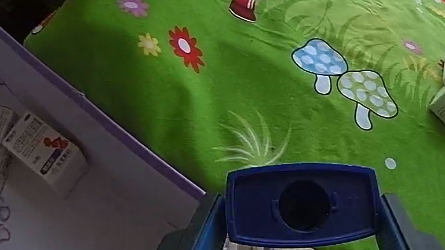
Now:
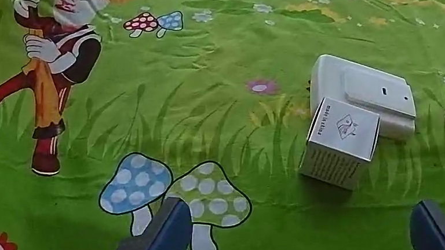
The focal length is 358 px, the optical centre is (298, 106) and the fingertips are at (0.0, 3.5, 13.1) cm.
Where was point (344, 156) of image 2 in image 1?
out of view
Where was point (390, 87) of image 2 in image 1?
out of view
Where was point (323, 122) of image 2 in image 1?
out of view
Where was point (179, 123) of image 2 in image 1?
[355, 38]
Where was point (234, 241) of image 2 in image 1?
[383, 126]
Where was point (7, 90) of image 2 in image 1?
out of view
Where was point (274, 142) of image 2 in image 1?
[416, 82]
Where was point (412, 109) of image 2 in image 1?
out of view
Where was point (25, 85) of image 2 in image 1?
out of view
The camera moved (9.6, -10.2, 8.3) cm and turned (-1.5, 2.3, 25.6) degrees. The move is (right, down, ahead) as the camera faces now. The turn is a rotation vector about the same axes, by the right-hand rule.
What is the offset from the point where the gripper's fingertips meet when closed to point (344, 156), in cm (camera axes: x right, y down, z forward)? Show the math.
In image 1: out of view, so can't triangulate
Depth ≈ 21.2 cm
Right of the camera = (x − centre x) × depth ÷ focal length = (344 − 298) × 21.2 ÷ 358 = 2.7 cm
Down from the camera = (y − centre y) × depth ÷ focal length = (156 − 106) × 21.2 ÷ 358 = 3.0 cm
Offset = (right, down, depth) − fingertips = (2.7, 3.0, 21.2) − (0.0, 3.5, 13.1) = (2.7, -0.5, 8.1) cm
Between the fingers? no
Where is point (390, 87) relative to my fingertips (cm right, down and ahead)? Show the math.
In image 1: out of view, so can't triangulate
Depth ≈ 28.2 cm
Right of the camera ≈ 7.4 cm
Down from the camera ≈ -1.5 cm
Offset = (right, down, depth) − fingertips = (7.4, -1.5, 28.2) − (0.0, 3.5, 13.1) = (7.4, -5.0, 15.1) cm
Between the fingers? no
